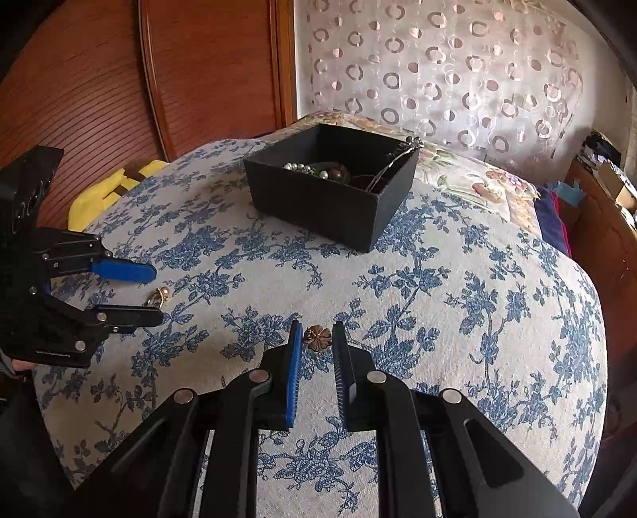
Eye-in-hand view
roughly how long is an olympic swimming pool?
50 meters
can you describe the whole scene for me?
a surface covered in a blue and white flowered cloth holds an open black box with some shiny jewelry-like things in it. one black gripper reaches in from the bottom with a small coppery flower-shaped piece at its tips, and another comes in from the left near a small gold-colored item. behind them are reddish wood panels, a pale curtain with a circle pattern and some clutter on the right.
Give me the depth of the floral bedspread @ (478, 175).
35.0 in
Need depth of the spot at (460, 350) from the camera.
5.5 in
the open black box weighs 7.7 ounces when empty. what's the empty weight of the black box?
7.7 ounces
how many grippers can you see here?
there are two grippers in view.
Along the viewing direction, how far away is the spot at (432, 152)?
39.8 in
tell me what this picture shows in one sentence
black robot grippers are working over a blue and white floral cloth, with a small flower-shaped piece at the tips of one and an open black box of jewelry-like items nearby.
